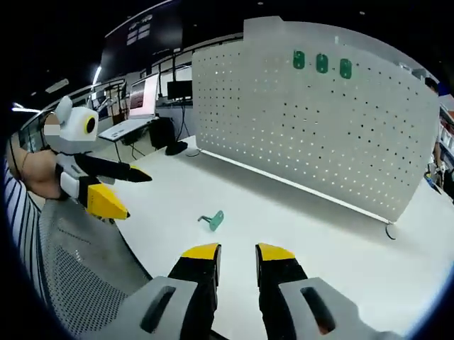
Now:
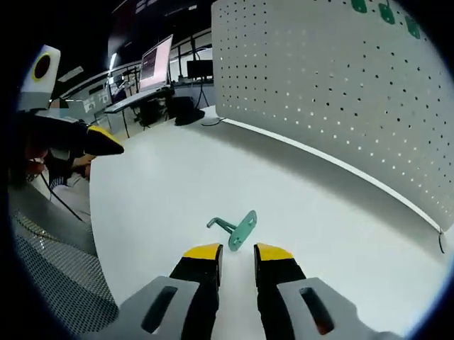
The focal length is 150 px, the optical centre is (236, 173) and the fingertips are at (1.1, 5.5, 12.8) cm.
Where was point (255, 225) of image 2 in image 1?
[223, 219]
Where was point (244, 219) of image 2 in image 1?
[216, 214]
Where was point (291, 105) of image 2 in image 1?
[259, 139]
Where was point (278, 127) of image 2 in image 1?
[245, 157]
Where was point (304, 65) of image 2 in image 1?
[272, 107]
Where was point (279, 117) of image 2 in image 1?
[245, 150]
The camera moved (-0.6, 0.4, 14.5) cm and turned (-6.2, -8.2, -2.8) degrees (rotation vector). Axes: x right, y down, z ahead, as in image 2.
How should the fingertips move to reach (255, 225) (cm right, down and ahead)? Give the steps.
In image 1: (223, 219)
Lens distortion: small
Without the rotation = (223, 219) rotated by (6.2, 8.2, 2.8) degrees = (243, 201)
Parallax in y = 201 - 225 = -24 px
Pixels from centre = 201 - 173 = 28 px
Depth = (focal length · move down - pixels from centre · move ahead) / parallax = (150 · 0.4 - 28 · 14.5) / (-24) = (60 - 406) / (-24) = -346 / (-24) = 14.4 cm
Right of the camera ≈ 2.0 cm
Down from the camera ≈ 5.2 cm
From the fingertips = (right, down, depth) - fingertips = (2.0, 5.2, 14.4) - (1.1, 5.5, 12.8) = (0.9, -0.3, 1.6) cm
Between the fingers? no
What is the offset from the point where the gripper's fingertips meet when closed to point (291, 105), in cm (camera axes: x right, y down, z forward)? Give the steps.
In image 1: (259, 139)
Lens distortion: too large to triangulate
Depth by eye ≈ 24.5 cm
Right of the camera ≈ 10.4 cm
Down from the camera ≈ -12.8 cm
From the fingertips = (right, down, depth) - fingertips = (10.4, -12.8, 24.5) - (1.1, 5.5, 12.8) = (9.3, -18.3, 11.7) cm
Between the fingers? no
